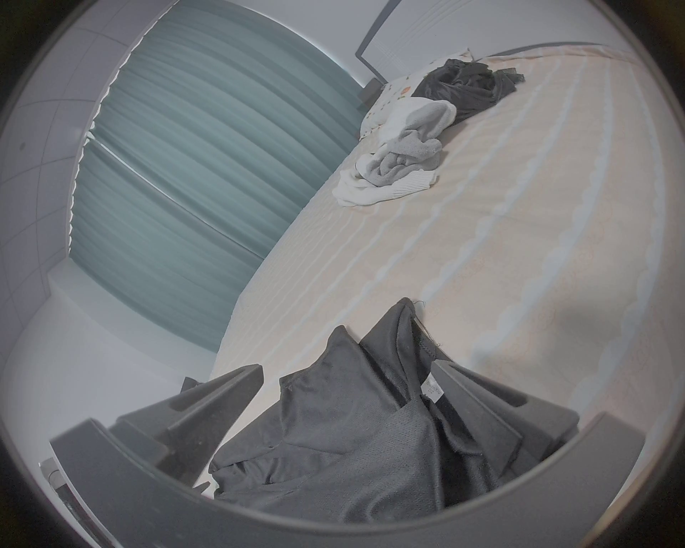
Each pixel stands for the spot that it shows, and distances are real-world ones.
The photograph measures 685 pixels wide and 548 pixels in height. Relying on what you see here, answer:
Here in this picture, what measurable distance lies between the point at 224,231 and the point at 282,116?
3.519 feet

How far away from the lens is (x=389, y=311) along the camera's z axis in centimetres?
17.4

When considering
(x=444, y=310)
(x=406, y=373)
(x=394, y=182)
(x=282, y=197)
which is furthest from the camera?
(x=282, y=197)

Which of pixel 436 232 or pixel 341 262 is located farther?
pixel 341 262

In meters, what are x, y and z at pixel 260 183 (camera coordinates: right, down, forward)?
(-0.673, -0.744, 1.360)

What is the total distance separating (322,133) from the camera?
50.75 inches

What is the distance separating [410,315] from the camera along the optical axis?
0.158 meters

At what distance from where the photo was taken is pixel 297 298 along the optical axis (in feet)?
1.421

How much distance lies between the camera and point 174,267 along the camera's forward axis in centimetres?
146.1

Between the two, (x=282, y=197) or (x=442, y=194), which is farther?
(x=282, y=197)

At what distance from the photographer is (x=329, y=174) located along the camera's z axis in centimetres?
146.1

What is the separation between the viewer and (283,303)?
1.637 feet

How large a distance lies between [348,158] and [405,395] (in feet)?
3.931

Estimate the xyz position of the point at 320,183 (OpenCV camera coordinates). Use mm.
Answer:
(-186, -774, 1481)

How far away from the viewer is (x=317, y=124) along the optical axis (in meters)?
1.244

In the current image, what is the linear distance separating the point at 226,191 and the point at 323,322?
1.577 meters

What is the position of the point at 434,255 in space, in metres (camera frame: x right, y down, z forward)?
(0.103, -0.020, 0.194)

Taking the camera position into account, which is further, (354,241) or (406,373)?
(354,241)

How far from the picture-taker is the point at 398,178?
0.305 meters

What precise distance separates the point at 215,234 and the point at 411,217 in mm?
1756

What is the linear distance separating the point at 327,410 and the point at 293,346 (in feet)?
0.575

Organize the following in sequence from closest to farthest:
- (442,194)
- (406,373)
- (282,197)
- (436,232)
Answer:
(406,373)
(436,232)
(442,194)
(282,197)

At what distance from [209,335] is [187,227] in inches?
54.85
